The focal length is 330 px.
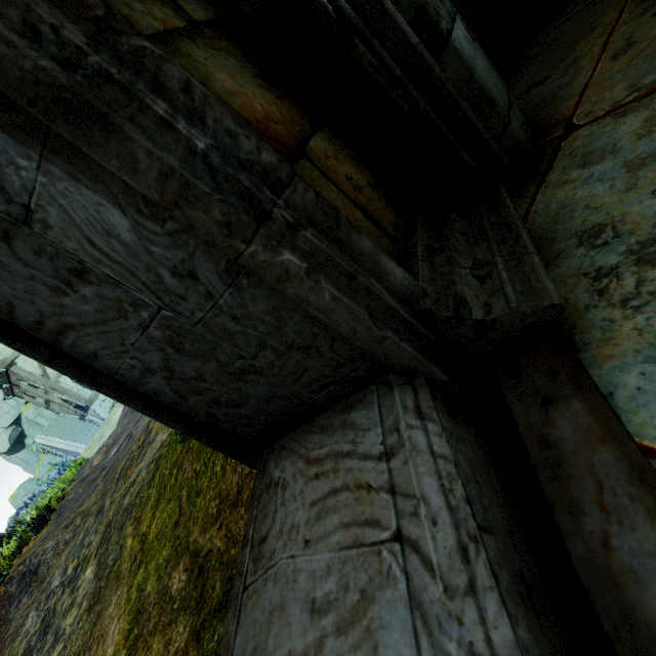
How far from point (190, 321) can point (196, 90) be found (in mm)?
455

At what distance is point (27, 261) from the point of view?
0.70 metres

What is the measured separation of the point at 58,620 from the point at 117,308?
4.37m

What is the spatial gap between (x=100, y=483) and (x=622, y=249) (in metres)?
7.37

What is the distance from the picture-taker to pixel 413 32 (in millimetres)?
1043

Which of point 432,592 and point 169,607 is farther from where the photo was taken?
point 169,607

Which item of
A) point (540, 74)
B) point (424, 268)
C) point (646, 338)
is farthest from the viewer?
point (540, 74)

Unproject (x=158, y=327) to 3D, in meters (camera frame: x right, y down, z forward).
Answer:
(-0.41, 0.00, 0.79)

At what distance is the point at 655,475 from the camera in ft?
1.74

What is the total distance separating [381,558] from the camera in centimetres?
55

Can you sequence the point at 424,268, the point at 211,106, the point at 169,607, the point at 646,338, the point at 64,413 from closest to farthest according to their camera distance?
1. the point at 211,106
2. the point at 646,338
3. the point at 424,268
4. the point at 169,607
5. the point at 64,413

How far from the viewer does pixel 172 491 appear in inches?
103

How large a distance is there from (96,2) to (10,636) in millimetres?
6507

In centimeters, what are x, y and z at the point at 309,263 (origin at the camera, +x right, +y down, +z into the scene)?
(-4, -13, 67)

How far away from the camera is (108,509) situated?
3840 mm

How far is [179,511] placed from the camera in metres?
2.38

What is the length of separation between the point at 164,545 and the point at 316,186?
2631 mm

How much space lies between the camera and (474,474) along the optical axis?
62 cm

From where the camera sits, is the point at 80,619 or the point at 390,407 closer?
the point at 390,407

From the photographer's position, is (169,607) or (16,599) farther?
(16,599)

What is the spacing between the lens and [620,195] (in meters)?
0.90

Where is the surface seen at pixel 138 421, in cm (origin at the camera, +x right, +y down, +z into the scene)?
(-396, 196, 687)

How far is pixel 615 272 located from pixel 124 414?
12.7 meters
